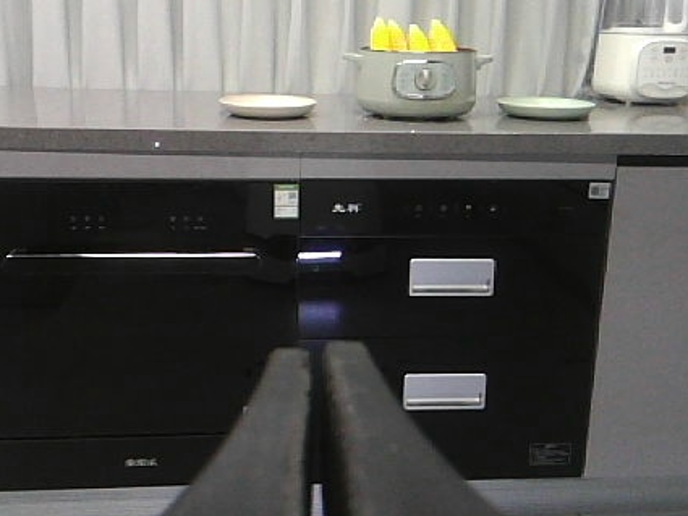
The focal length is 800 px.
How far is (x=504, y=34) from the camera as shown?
204.6 centimetres

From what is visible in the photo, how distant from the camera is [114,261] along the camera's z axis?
143.8 centimetres

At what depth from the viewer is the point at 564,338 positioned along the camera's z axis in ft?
5.181

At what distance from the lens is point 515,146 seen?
1.438 metres

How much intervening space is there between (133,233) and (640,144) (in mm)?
923

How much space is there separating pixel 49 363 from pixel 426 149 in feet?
2.601

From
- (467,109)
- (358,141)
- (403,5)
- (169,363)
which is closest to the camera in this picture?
(358,141)

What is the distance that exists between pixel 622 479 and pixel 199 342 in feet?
2.968

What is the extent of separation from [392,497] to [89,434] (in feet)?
5.187

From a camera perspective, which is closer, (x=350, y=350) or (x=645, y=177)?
(x=350, y=350)

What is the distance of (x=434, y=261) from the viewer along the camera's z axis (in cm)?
150.7

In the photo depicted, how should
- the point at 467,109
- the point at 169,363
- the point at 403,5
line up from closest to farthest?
the point at 169,363
the point at 467,109
the point at 403,5

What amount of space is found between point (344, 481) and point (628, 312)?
1.595 metres

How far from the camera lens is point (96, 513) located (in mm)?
1632

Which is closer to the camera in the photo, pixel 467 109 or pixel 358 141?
pixel 358 141

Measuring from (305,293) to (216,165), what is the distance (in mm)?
289

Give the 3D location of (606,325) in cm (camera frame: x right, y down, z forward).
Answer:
(50.1, 12.8, 158.5)

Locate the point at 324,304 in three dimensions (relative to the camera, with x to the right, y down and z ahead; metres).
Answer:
(-0.036, 0.087, 1.502)

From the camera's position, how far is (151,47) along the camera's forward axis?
197.0 centimetres

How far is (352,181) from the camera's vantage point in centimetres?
143.6

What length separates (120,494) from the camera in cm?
160.5

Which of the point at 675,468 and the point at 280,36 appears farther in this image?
the point at 280,36

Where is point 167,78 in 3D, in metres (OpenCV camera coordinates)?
(-0.447, -0.456, 2.005)
